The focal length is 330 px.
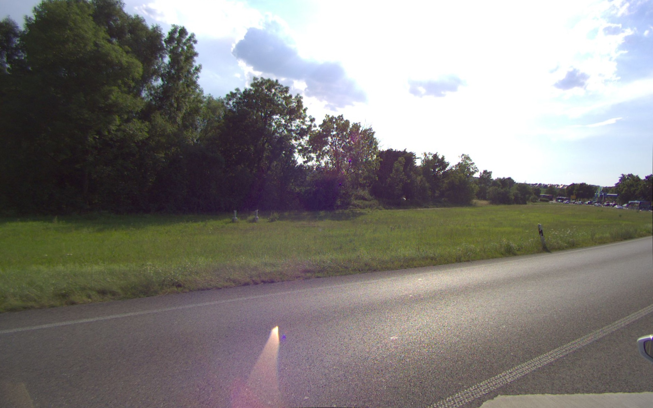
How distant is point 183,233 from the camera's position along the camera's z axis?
59.0 feet

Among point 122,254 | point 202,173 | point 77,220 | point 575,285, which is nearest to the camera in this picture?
point 575,285

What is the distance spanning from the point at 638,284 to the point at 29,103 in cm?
3443

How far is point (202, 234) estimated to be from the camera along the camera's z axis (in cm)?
1686

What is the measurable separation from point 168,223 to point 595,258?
71.1ft

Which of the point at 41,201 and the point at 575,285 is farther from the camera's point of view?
the point at 41,201

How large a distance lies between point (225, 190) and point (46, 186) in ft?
48.6

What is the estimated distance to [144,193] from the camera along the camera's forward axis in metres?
30.3

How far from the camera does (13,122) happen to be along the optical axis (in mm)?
23316

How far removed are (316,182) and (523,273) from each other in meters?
39.4

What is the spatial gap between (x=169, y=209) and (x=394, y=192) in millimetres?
49595

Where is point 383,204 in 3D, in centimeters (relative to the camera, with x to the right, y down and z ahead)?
(911, -23, 5553)

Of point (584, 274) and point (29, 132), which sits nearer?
point (584, 274)

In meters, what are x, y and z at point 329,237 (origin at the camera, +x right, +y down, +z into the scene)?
(0.00, 1.50, 16.60)

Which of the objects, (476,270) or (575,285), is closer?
(575,285)

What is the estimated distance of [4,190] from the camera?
24266 millimetres

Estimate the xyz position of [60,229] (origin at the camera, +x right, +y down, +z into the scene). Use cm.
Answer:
(-1377, 112, 1720)

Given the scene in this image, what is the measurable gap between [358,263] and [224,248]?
6.42 metres

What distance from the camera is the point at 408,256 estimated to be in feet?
31.5

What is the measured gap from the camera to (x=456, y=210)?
51.5 meters

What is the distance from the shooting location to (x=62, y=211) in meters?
25.7

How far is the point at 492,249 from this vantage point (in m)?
11.7

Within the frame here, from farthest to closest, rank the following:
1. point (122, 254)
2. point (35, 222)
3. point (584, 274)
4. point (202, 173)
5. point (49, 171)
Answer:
1. point (202, 173)
2. point (49, 171)
3. point (35, 222)
4. point (122, 254)
5. point (584, 274)
